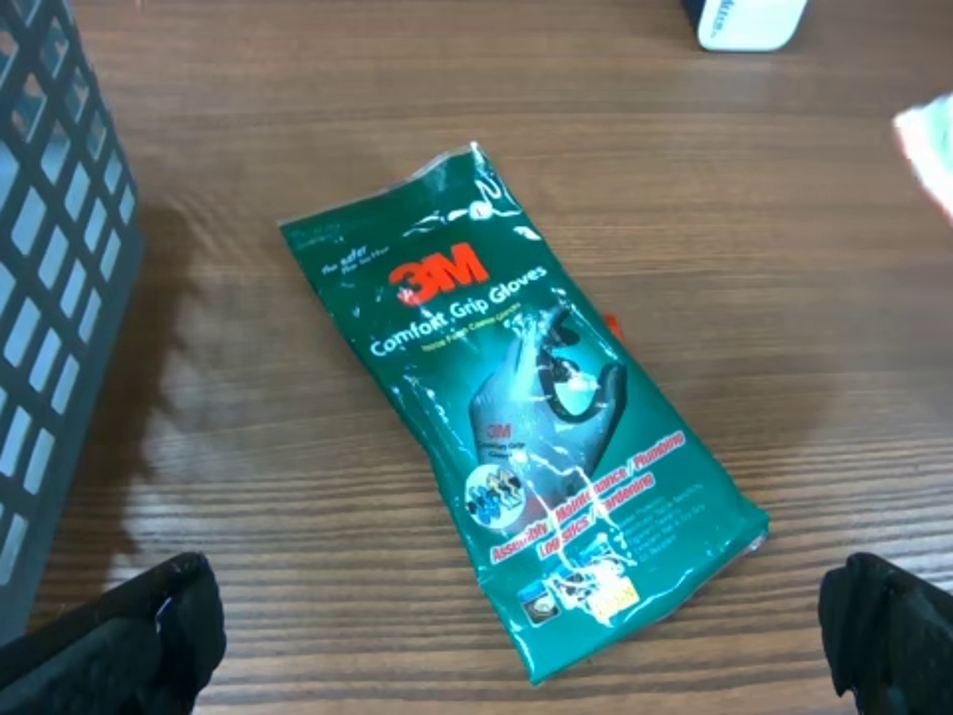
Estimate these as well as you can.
Relative to the jaws, the side-to-side position of the package at (602, 515) is 4 centimeters to the right.
The gripper's remaining advance to be level with the package at (602, 515) is 18 centimeters.
